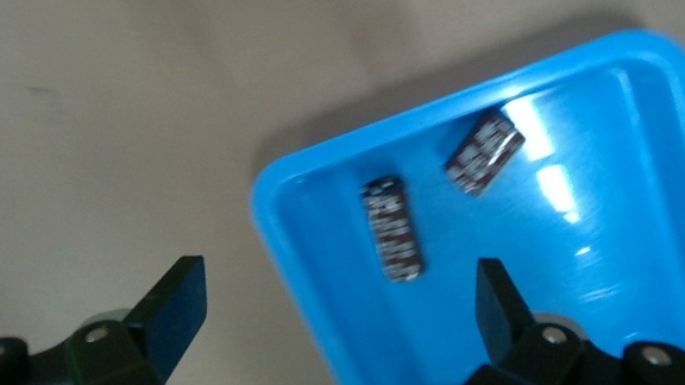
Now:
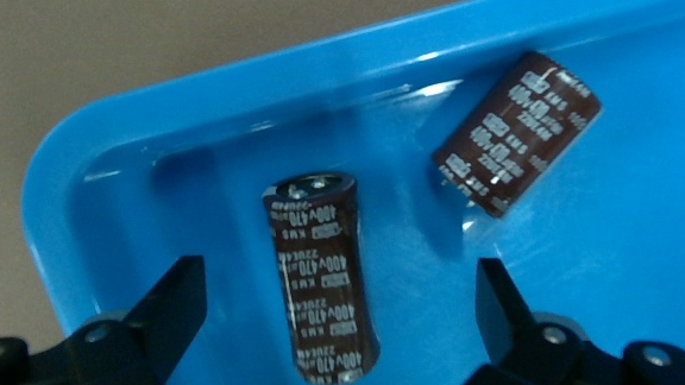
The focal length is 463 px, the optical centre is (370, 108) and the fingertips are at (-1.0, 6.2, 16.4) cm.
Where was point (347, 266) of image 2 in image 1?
[406, 223]
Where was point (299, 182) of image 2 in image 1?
[376, 184]
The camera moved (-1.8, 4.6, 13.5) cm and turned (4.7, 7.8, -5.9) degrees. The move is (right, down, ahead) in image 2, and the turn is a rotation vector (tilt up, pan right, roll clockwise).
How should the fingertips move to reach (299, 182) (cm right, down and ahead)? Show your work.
Same point in image 1: (376, 184)
Lens distortion: small, but the parallax is too slight for a reliable depth
Depth by eye ~ 14.9 cm
Right of the camera = (x - centre x) * depth / focal length = (299 - 370) * 14.9 / 463 = -2.3 cm
Down from the camera = (y - centre y) * depth / focal length = (182 - 108) * 14.9 / 463 = 2.4 cm
Offset = (right, down, depth) - fingertips = (-2.3, 2.4, 14.9) - (-1.0, 6.2, 16.4) = (-1.3, -3.8, -1.5) cm
Between the fingers? no
